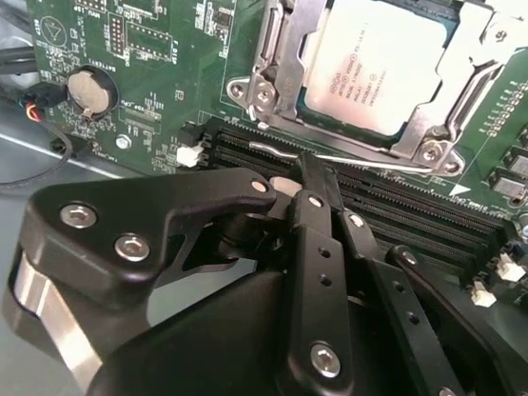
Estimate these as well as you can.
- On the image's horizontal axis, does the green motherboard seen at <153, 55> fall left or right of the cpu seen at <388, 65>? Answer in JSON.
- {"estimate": "left"}
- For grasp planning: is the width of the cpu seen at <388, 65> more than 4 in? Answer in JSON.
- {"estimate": false}
